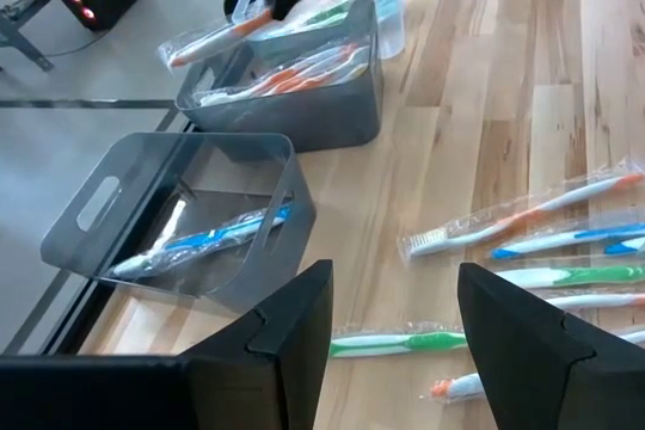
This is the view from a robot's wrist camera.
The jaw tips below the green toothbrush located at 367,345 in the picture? No.
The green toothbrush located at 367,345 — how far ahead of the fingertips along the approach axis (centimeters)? 13.3 cm.
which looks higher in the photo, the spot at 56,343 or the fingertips The fingertips.
